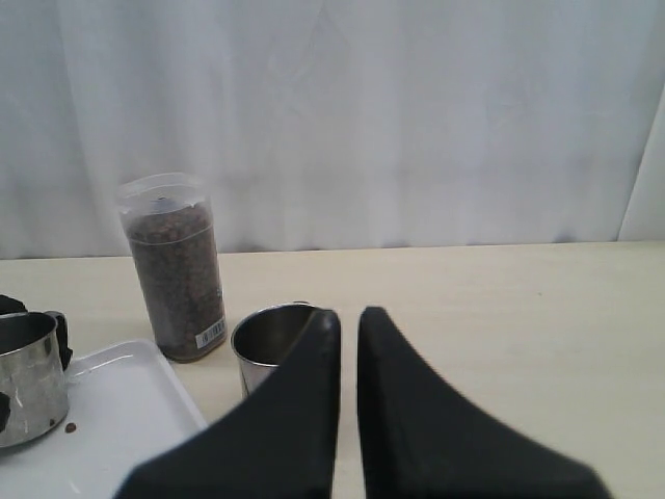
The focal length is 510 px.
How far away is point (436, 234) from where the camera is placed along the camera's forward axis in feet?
2.33

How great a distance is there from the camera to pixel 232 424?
69 mm

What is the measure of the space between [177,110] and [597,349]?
0.54 meters

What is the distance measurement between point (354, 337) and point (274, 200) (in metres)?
0.25

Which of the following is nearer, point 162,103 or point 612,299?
point 612,299

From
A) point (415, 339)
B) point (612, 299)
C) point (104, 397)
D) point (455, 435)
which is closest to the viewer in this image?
point (455, 435)

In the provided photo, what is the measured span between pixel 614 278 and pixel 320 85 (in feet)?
1.38

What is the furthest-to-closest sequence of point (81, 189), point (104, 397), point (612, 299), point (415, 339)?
point (81, 189)
point (612, 299)
point (415, 339)
point (104, 397)

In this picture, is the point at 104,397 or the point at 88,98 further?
the point at 88,98

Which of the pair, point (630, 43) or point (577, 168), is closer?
point (630, 43)

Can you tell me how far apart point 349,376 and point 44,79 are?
0.52m

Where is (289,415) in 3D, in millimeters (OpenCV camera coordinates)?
(-6, 26, 72)

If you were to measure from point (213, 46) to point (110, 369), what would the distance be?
375mm

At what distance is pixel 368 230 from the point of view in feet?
2.33

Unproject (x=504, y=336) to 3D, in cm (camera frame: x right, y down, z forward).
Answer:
(17.2, 10.7, 51.3)

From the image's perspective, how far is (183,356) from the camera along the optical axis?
0.50 metres

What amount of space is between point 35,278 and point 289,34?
47.4 cm

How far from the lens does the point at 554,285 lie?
0.60m

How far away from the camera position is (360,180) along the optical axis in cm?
67.7

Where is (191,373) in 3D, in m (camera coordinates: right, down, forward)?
(-0.133, 0.137, 0.489)

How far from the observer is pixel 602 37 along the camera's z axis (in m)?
0.58

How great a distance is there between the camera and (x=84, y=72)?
0.63m

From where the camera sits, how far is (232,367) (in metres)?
0.49
